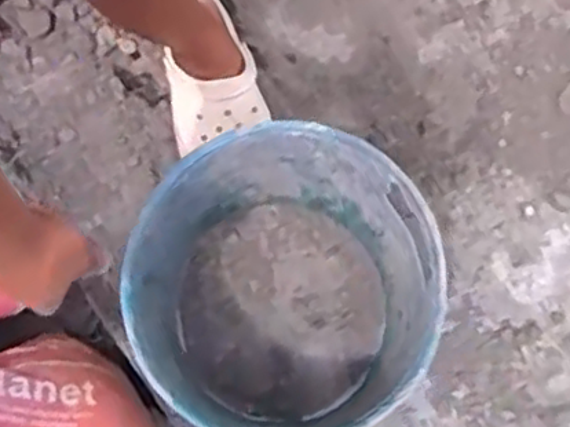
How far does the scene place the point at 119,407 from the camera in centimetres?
93.3

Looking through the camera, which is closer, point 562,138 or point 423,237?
point 423,237

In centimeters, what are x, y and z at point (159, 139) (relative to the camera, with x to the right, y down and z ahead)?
(-17.5, -10.3, 113.3)

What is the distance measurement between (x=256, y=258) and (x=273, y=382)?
0.158 metres

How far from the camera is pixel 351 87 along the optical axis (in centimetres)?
113.6

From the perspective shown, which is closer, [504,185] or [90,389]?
[90,389]

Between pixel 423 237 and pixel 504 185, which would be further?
pixel 504 185

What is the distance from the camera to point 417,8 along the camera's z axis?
1147 millimetres

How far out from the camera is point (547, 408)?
1.085 metres

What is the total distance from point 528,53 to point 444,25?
0.120 m

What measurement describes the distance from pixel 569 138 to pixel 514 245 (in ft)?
0.534

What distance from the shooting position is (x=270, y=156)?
0.902 metres

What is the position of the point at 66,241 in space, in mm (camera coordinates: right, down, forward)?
(-164, 21, 617)

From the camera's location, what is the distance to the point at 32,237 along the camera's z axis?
57.5 centimetres

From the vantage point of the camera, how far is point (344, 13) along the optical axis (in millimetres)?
1151

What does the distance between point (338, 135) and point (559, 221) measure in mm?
407

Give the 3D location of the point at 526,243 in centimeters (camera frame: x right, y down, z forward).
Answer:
(31.4, 3.6, 110.3)

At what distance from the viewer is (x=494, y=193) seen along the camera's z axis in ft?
3.644

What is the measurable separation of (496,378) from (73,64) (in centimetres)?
70.4

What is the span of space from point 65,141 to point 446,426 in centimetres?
62.1

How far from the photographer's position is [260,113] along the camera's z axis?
1.080 metres
